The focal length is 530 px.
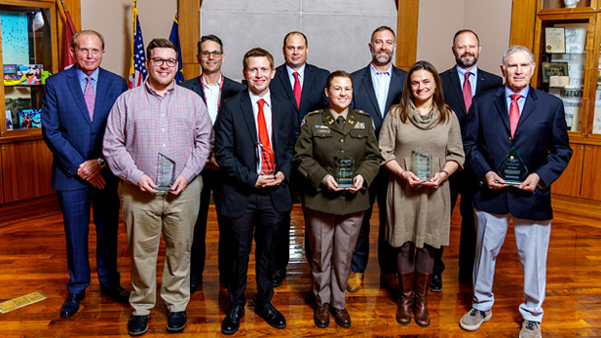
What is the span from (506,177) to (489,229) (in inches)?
12.7

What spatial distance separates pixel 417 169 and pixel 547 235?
2.63 feet

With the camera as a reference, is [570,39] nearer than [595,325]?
No

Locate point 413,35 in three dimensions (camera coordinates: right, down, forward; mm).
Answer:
(1363, -1610, 6371)

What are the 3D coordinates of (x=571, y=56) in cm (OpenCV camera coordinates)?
(288, -119, 562)

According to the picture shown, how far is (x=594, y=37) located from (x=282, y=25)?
3.30 m

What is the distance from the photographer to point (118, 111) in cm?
277

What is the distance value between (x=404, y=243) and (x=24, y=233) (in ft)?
11.7

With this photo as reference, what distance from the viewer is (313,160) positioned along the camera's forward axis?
290 cm

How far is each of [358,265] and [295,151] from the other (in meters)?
1.08

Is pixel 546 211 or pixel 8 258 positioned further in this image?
pixel 8 258

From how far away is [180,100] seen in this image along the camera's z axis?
2824mm

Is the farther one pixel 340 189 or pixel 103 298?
pixel 103 298

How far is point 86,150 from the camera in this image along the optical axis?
305 centimetres

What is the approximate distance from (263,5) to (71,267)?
394 centimetres

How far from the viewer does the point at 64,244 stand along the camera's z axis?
14.6ft

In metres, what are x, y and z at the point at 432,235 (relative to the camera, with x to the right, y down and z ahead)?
(0.75, 0.37, 2.99)

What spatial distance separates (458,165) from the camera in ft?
9.74

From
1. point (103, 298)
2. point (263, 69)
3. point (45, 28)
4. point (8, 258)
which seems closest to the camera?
point (263, 69)

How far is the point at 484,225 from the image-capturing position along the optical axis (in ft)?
9.75

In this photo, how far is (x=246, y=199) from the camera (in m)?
2.89

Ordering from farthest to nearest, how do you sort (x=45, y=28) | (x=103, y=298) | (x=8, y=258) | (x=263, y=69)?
(x=45, y=28) > (x=8, y=258) > (x=103, y=298) > (x=263, y=69)

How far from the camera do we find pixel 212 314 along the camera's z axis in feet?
10.4
